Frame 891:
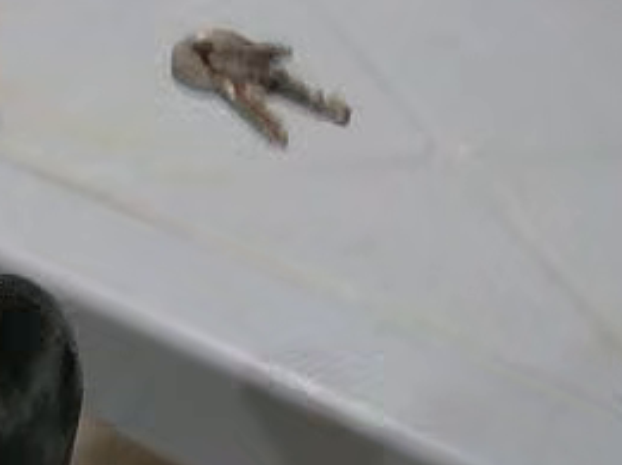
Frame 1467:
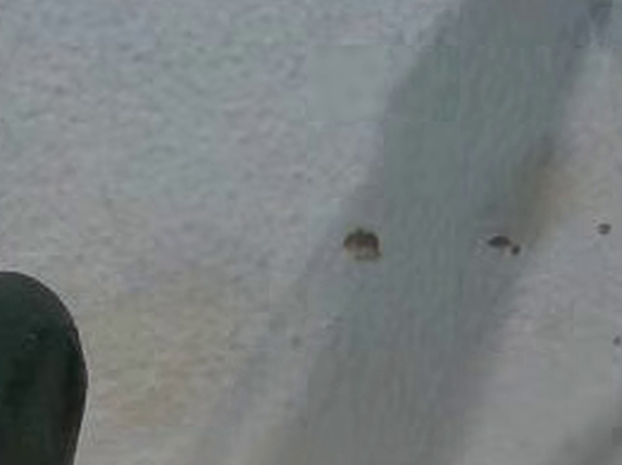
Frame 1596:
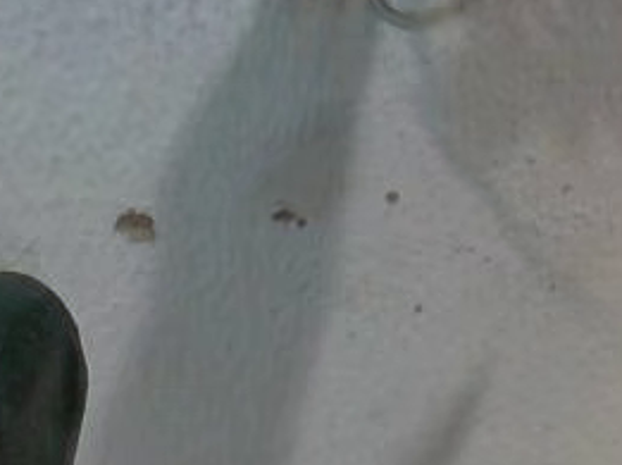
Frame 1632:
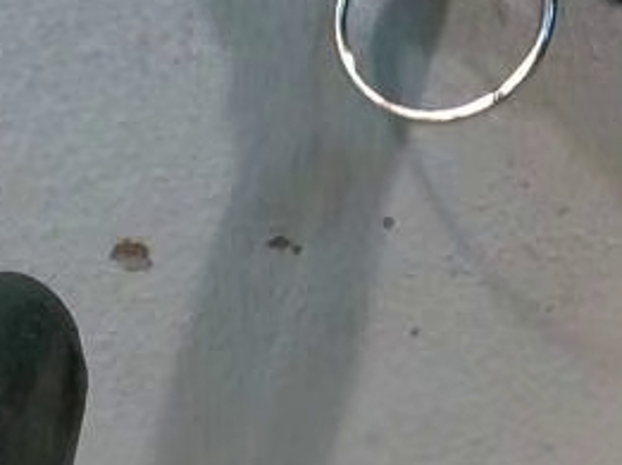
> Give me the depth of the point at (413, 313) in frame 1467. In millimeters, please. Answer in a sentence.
The camera is separated from the point at (413, 313) in frame 1467 by 219 millimeters.
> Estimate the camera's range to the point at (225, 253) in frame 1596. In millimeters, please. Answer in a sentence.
The point at (225, 253) in frame 1596 is at a depth of 212 millimeters.
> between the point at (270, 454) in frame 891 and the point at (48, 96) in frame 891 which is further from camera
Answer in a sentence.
Of the point at (270, 454) in frame 891 and the point at (48, 96) in frame 891, the camera is farther from the point at (48, 96) in frame 891.
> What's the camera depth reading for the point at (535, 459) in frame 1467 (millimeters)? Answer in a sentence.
The point at (535, 459) in frame 1467 sits 252 millimeters from the camera.
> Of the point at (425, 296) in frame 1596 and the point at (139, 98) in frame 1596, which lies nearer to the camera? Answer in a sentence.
Between the point at (425, 296) in frame 1596 and the point at (139, 98) in frame 1596, the one more in the foreground is the point at (139, 98) in frame 1596.
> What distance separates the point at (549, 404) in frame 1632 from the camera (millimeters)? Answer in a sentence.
The camera is separated from the point at (549, 404) in frame 1632 by 279 millimeters.
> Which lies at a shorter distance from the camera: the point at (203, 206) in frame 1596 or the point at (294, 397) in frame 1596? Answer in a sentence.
Comparing the point at (203, 206) in frame 1596 and the point at (294, 397) in frame 1596, the smaller distance from the camera belongs to the point at (203, 206) in frame 1596.
